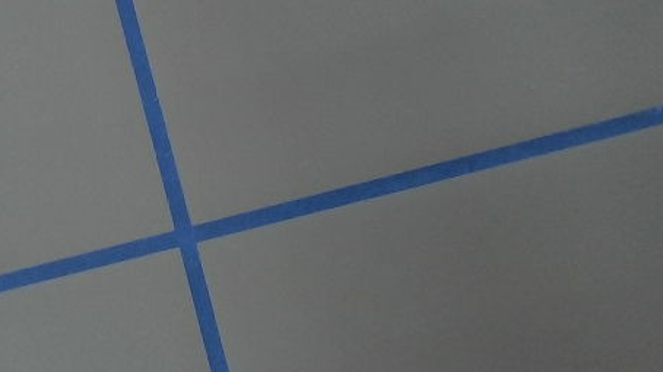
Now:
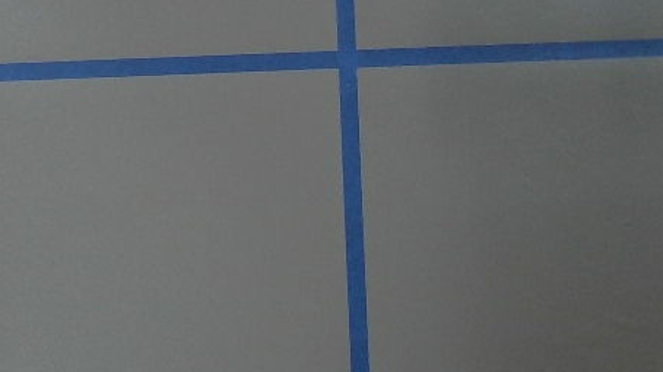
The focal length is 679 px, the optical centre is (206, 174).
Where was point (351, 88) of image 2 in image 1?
[194, 262]
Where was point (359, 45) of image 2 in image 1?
[194, 222]
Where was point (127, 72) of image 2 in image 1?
out of view
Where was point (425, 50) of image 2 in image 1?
[257, 212]
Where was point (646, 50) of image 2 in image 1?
[471, 166]
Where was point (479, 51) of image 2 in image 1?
[309, 202]
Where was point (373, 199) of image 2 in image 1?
[239, 366]
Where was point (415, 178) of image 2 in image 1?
[275, 338]
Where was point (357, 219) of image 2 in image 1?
out of view
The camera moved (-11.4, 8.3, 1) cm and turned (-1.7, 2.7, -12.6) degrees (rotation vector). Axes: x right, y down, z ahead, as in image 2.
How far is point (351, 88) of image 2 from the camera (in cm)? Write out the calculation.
In image 1: (194, 262)
Lens distortion: small
Corrected for the turn = (194, 262) rotated by (1.7, -2.7, 12.6) degrees = (146, 234)
Disparity in x = 146 - 351 = -205 px
Pixels from centre = 146 - 206 = -60 px
Depth = (focal length · move right - pixels from centre · move ahead) / disparity = (679 · (-11.4) - (-60) · 1) / (-205) = (-7740.6 - (-60)) / (-205) = -7680.6 / (-205) = 37.5 cm
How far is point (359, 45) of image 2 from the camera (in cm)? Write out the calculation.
In image 1: (194, 222)
Lens distortion: small
Corrected for the turn = (194, 222) rotated by (1.7, -2.7, 12.6) degrees = (154, 195)
Disparity in x = 154 - 359 = -205 px
Pixels from centre = 154 - 206 = -52 px
Depth = (focal length · move right - pixels from centre · move ahead) / disparity = (679 · (-11.4) - (-52) · 1) / (-205) = (-7740.6 - (-52)) / (-205) = -7688.6 / (-205) = 37.5 cm
